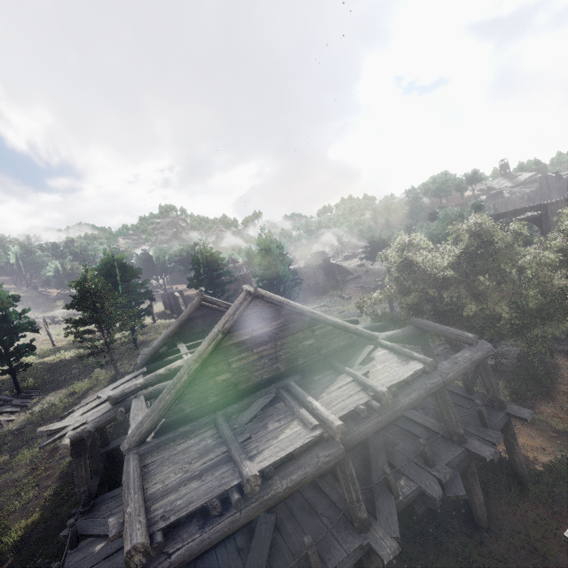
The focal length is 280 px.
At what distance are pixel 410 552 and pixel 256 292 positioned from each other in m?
9.23

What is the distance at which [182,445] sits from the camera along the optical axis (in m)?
7.19

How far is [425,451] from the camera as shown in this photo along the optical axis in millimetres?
8219

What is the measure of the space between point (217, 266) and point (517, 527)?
103 feet

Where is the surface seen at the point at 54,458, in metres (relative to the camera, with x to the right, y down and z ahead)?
(-12.62, 9.59, 15.62)

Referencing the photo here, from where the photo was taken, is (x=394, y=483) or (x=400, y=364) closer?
(x=394, y=483)

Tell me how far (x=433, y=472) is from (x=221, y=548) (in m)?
6.09

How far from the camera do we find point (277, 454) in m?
6.47

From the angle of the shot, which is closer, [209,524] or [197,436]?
[209,524]

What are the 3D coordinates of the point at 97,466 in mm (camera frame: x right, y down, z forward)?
(-8043, 7852, 12227)

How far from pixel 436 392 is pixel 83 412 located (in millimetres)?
13451

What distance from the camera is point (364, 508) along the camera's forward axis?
690 cm

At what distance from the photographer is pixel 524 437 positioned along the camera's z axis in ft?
41.4

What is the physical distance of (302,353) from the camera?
9.42 metres

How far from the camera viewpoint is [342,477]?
22.5 feet

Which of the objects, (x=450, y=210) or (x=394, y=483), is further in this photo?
(x=450, y=210)

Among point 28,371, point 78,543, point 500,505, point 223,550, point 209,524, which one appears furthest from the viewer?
point 28,371

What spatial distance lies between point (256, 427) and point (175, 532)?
8.54ft

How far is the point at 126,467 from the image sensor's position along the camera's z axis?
658 centimetres

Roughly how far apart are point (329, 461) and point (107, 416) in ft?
28.4

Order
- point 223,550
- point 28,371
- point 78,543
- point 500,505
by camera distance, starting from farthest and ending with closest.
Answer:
point 28,371, point 500,505, point 78,543, point 223,550

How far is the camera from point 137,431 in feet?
23.7

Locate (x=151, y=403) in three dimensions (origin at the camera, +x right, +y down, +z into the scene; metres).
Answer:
(-7.20, 6.48, 15.41)
